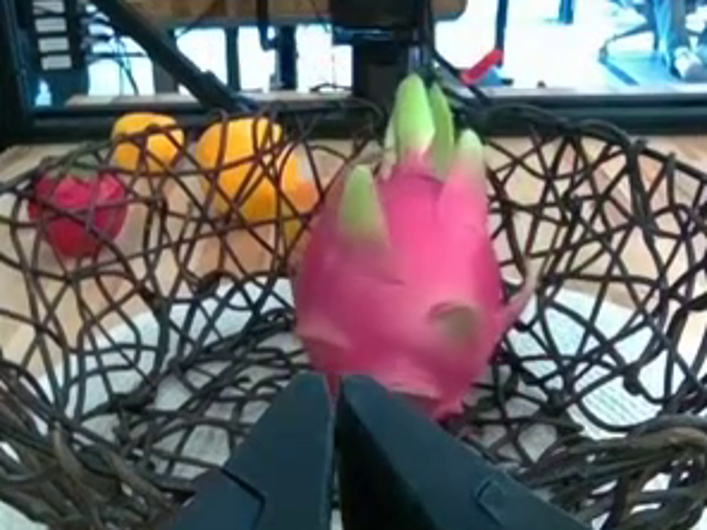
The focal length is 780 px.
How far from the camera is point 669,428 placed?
0.664 ft

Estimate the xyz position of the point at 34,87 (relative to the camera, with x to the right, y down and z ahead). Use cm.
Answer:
(-31.5, -17.5, 74.1)

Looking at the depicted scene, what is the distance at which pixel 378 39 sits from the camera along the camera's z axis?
2.329 ft

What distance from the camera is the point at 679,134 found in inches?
29.75

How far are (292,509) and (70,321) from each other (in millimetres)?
398

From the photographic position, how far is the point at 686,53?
423.2 centimetres

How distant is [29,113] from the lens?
2.413 feet

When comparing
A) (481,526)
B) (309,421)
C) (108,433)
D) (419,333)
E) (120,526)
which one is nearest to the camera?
(481,526)

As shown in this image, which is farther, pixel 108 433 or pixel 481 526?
pixel 108 433

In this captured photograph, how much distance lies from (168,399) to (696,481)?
24.0cm

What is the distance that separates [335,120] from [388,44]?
8.4 centimetres

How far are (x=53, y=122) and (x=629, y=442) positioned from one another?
684mm

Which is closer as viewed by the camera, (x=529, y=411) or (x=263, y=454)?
(x=263, y=454)

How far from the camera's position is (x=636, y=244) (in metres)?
0.502

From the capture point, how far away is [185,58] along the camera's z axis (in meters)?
0.723

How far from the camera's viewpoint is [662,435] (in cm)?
20.0

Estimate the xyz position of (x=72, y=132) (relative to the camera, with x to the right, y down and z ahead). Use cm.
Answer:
(-27.6, -13.0, 74.1)

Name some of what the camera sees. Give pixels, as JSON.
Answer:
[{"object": "dragon fruit", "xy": [402, 287]}]
